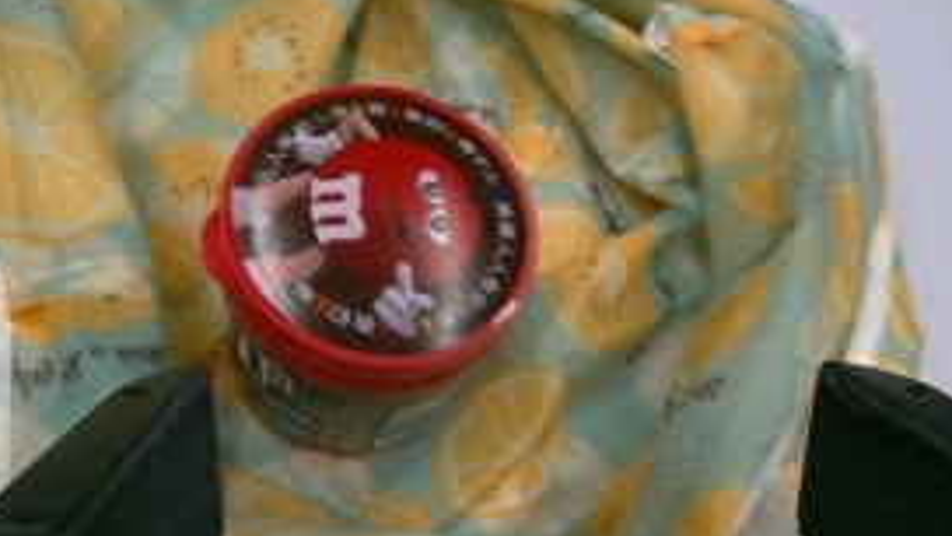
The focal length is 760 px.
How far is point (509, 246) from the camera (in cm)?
15.5
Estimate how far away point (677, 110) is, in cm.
24.1
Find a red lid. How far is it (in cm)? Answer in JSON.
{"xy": [369, 243], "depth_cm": 14.6}
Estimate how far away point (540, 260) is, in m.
0.236
